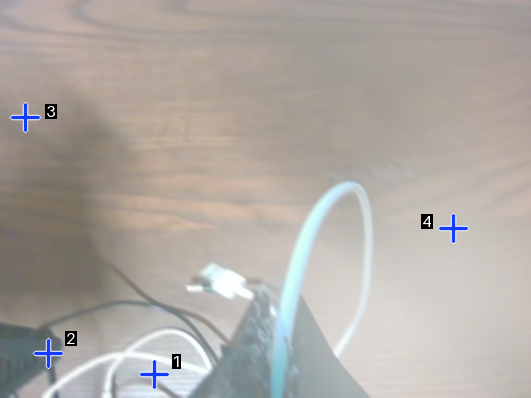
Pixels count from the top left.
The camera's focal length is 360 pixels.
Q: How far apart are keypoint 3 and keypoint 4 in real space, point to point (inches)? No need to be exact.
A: 16
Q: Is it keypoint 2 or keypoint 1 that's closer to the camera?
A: keypoint 2
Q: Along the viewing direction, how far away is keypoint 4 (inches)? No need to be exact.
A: 13
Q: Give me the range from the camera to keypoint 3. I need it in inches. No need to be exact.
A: 14
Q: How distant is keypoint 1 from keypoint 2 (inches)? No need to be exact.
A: 3
